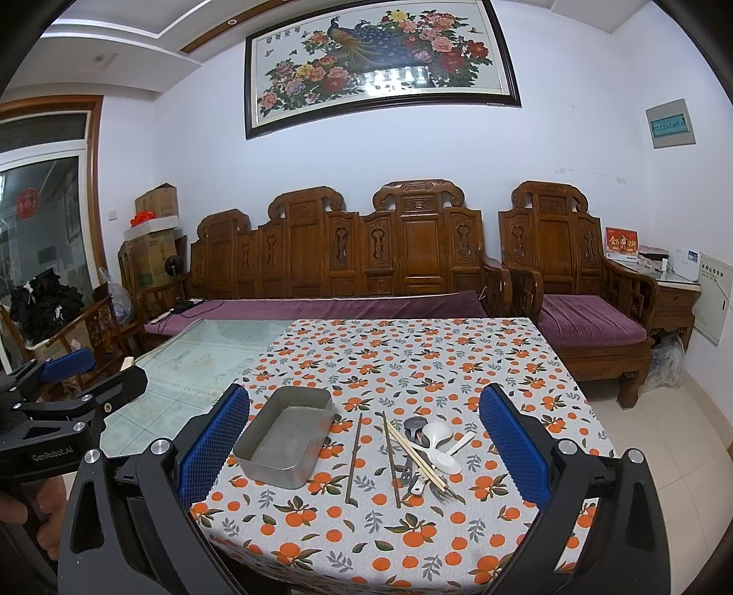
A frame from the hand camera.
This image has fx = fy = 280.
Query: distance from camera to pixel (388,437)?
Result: around 1.5 feet
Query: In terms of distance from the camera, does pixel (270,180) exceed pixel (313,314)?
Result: yep
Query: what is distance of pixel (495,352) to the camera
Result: around 2.3 feet
